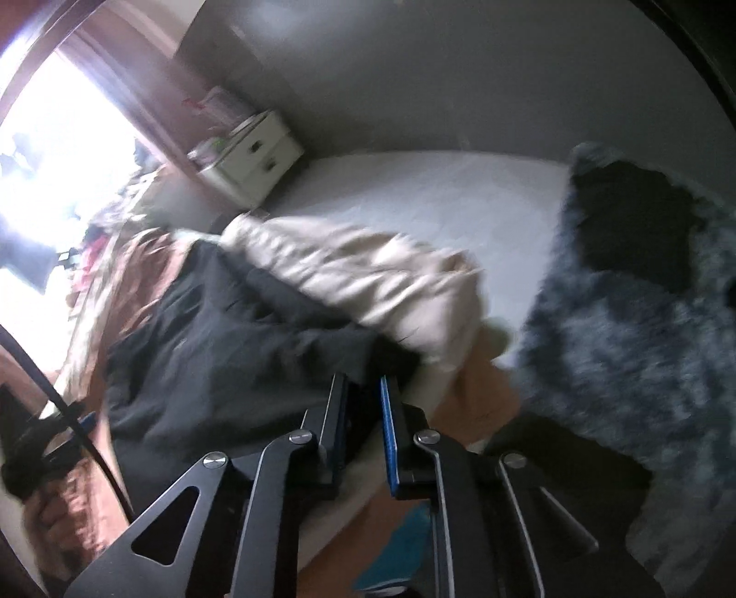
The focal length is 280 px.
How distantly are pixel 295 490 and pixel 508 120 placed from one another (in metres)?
1.146

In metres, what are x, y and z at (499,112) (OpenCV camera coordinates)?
(0.462, -0.701, 0.768)

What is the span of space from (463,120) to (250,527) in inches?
47.19

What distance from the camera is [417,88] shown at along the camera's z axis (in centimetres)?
83.1

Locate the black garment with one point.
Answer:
(230, 350)

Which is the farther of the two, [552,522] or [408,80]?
[408,80]

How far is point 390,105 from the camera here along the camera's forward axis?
955mm

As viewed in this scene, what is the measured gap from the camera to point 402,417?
0.269 feet

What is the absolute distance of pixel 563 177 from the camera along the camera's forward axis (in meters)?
0.788

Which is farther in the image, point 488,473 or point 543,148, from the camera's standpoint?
point 543,148

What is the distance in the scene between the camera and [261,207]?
4.939 feet

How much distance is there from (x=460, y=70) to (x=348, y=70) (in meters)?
0.447

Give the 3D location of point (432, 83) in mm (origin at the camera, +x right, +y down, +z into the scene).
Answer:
(226, -816, 783)

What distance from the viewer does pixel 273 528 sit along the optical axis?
4.0 cm

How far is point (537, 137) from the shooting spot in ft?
2.549

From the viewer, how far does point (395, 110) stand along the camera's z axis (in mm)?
972

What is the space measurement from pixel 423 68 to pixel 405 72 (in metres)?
0.076

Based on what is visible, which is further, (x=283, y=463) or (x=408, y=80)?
(x=408, y=80)
